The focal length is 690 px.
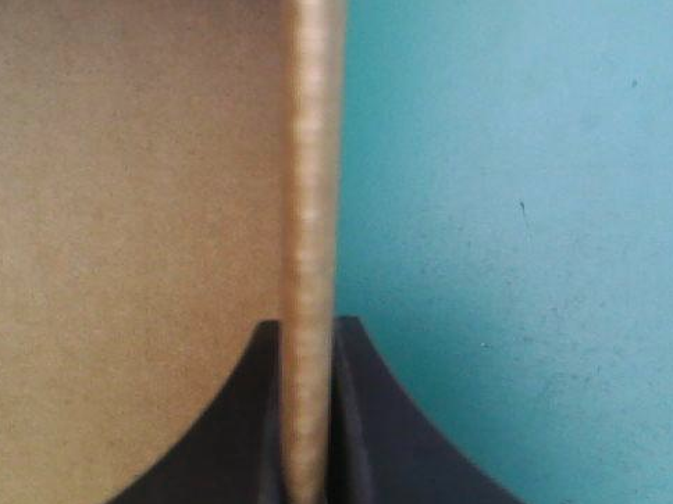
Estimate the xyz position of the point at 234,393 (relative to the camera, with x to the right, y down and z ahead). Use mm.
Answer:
(-14, 19, 93)

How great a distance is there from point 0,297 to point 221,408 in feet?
0.35

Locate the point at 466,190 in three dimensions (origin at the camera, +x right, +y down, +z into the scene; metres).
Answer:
(0.072, -0.034, 0.384)

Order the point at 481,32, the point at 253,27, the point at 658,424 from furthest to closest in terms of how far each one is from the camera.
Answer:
1. the point at 481,32
2. the point at 658,424
3. the point at 253,27

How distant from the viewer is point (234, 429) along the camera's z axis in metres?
0.09

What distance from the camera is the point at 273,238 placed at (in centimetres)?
17.0

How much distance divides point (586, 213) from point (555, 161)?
0.03 m

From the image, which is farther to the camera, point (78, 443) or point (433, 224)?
point (433, 224)

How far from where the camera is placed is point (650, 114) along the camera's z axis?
0.37m

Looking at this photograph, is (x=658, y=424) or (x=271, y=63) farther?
(x=658, y=424)

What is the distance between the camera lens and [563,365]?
0.35 m

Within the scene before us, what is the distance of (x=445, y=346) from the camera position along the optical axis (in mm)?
366

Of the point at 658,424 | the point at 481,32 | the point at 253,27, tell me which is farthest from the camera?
the point at 481,32

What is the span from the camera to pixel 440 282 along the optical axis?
1.231 feet

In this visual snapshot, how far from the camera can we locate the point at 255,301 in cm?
17.4

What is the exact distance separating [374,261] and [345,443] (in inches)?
12.00

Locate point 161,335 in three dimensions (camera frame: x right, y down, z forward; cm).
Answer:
(-4.4, 2.1, 17.3)

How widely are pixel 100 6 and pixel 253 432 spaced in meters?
0.12

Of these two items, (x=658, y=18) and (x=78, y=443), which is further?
(x=658, y=18)

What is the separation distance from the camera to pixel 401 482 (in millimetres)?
76

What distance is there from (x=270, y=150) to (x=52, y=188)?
0.06 m

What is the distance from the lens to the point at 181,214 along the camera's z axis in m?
0.17

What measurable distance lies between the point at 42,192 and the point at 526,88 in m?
0.30
